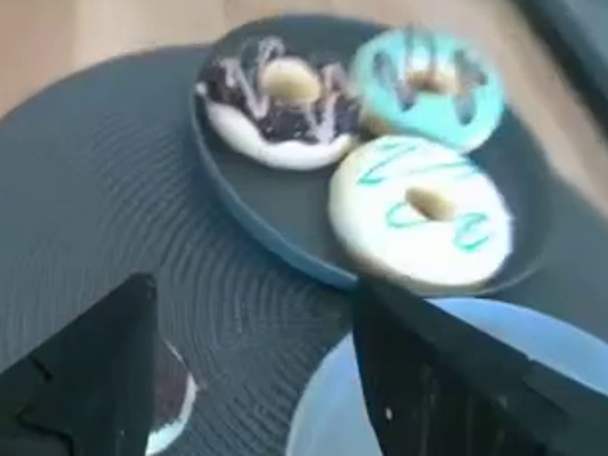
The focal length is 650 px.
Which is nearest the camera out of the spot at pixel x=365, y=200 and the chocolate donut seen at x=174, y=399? The chocolate donut seen at x=174, y=399.
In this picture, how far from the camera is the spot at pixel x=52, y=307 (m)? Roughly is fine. 0.24 metres.
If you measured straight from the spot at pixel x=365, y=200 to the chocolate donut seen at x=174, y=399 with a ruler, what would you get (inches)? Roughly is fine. 5 inches.
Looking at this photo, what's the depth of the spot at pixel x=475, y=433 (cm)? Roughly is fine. 7 centimetres.
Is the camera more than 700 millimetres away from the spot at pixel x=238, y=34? No.
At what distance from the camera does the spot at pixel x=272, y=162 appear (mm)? 307 millimetres.
